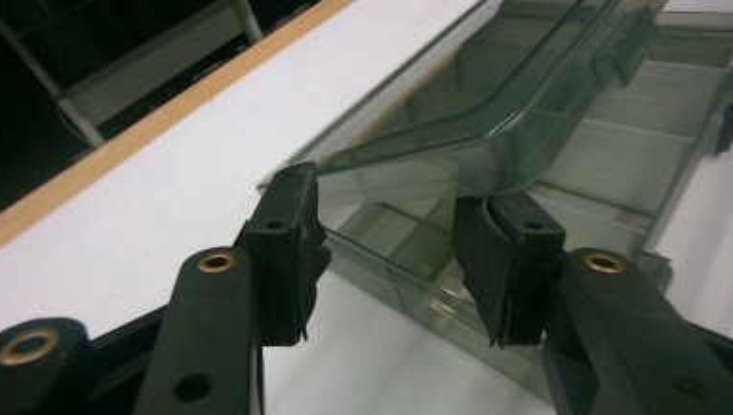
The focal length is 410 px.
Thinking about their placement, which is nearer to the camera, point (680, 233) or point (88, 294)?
point (680, 233)

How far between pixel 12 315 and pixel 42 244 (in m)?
0.057

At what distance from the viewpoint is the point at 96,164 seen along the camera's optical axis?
37.4 cm

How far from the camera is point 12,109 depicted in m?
1.344

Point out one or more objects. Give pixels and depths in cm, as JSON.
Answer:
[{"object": "divided tray", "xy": [623, 147], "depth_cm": 16.9}]

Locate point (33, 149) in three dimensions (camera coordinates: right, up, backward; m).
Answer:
(-1.119, 0.195, -1.361)

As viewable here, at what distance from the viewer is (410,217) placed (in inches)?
8.23

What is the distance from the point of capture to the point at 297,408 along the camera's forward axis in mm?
156

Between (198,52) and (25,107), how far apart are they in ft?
2.078

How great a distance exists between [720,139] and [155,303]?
0.281 metres

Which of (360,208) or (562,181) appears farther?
(360,208)

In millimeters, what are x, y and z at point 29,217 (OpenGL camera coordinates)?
(-279, -9, -334)

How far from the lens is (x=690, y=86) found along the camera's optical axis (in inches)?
7.13

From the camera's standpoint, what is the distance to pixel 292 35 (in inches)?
18.84

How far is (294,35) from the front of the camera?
47.7cm

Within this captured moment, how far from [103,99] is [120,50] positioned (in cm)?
25.5

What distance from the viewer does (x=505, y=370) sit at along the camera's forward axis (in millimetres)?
145

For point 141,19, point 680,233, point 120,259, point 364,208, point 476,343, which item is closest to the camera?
point 476,343
